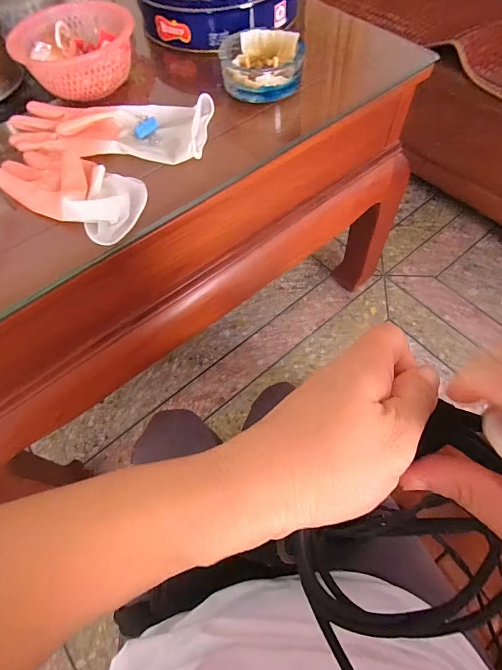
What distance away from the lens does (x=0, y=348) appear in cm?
44.8

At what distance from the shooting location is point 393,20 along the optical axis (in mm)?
1063

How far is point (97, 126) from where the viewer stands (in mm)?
515

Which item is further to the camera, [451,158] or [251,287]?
[451,158]

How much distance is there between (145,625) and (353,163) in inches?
28.97

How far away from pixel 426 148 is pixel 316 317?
677 millimetres

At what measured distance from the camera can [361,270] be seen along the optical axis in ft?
3.23

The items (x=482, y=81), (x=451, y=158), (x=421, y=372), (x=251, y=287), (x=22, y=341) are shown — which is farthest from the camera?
(x=451, y=158)

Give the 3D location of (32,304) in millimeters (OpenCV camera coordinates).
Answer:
(-256, -36, 425)

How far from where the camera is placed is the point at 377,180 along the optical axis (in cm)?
73.9

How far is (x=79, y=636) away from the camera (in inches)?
30.33

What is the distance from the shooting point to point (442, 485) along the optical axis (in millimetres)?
162

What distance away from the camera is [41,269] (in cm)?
61.8

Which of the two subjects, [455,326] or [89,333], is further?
[455,326]

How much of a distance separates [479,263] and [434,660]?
3.749 feet

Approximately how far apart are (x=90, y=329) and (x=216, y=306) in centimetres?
22.2

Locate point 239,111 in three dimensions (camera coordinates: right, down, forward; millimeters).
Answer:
(-18, -358, 580)

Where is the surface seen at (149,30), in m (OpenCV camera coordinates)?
(-0.185, -0.554, 0.660)

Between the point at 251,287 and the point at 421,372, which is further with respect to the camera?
the point at 251,287

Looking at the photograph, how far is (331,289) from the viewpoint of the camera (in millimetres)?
1111

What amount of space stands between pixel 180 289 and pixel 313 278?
0.64 meters

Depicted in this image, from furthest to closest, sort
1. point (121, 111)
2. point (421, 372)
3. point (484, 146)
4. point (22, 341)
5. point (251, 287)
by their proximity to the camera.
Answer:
point (484, 146), point (251, 287), point (121, 111), point (22, 341), point (421, 372)

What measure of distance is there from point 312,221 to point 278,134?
0.16 metres
